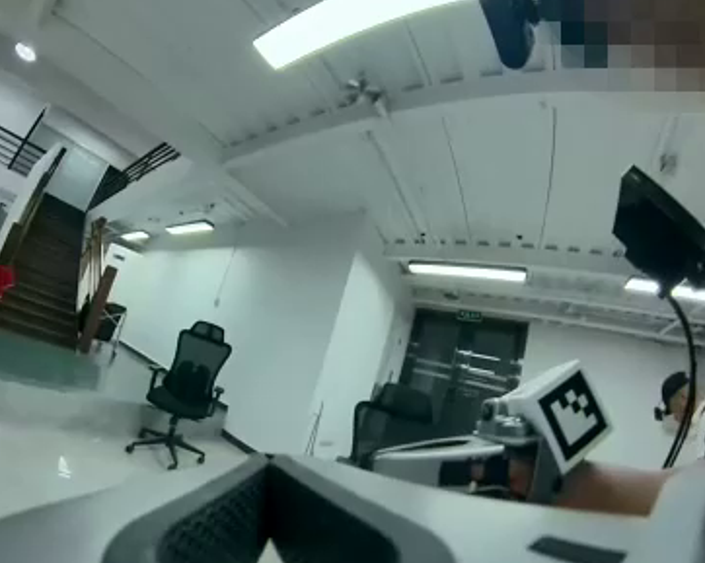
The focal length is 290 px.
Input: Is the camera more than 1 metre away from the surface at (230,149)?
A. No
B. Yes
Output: B.
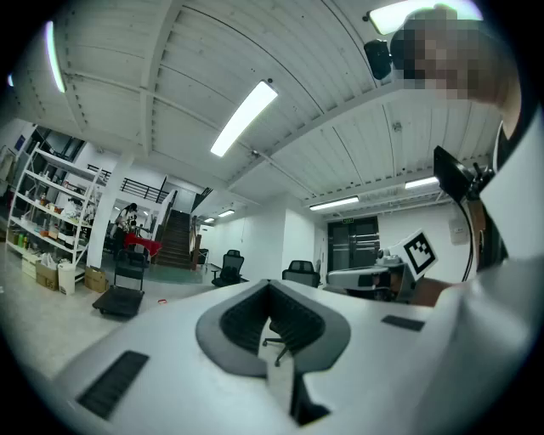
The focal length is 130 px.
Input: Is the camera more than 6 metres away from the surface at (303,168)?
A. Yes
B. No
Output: B.
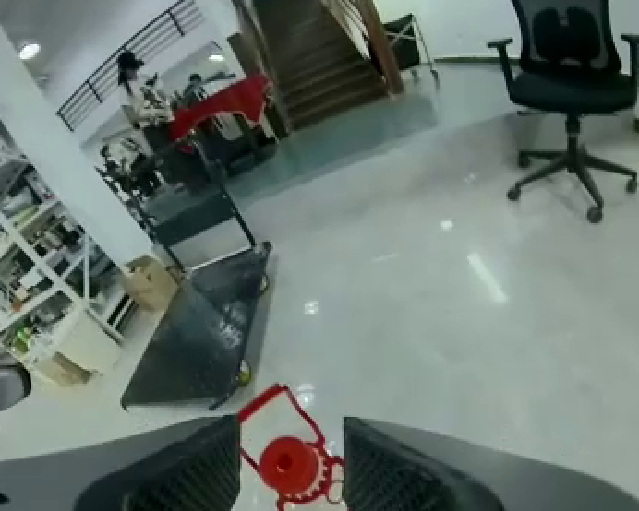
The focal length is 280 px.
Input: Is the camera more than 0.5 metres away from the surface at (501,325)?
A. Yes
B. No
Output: A.
